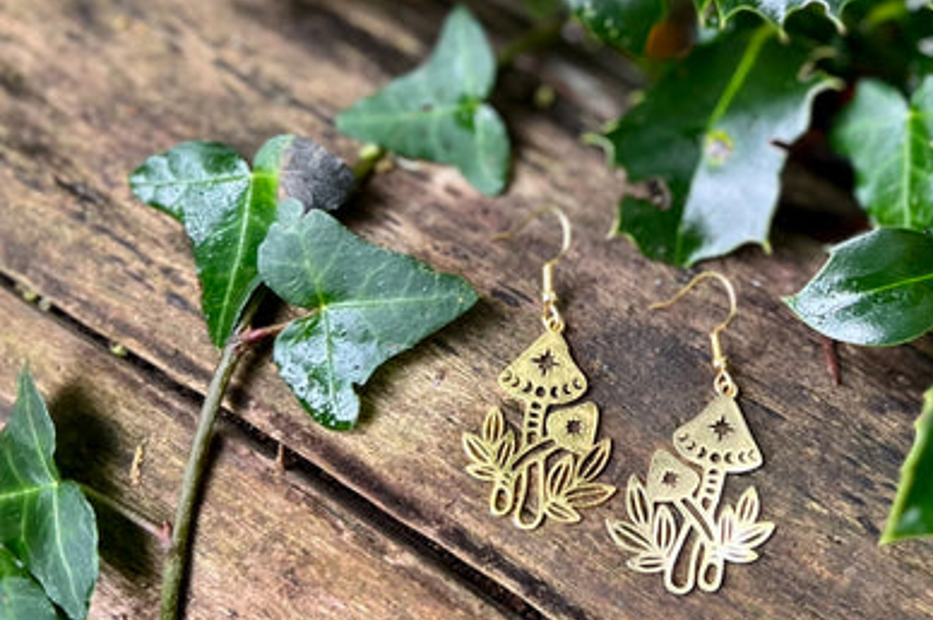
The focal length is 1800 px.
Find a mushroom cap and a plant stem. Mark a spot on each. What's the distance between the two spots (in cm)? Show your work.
Mushroom cap: pixel (720, 438), depth ≈ 27.8 cm
Plant stem: pixel (181, 570), depth ≈ 27.8 cm
Offset in the image plane ≈ 8.6 cm
Depth offset = 27.8 - 27.8 = 0.0 cm
Distance = sqrt(offset in the image plane^2 + depth offset^2) = sqrt(8.6^2 + 0.0^2) = 8.6 cm
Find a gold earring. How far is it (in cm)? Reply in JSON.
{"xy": [696, 486], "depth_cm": 27.4}
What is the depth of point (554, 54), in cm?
34.4
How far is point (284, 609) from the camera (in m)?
0.275
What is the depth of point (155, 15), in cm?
32.8
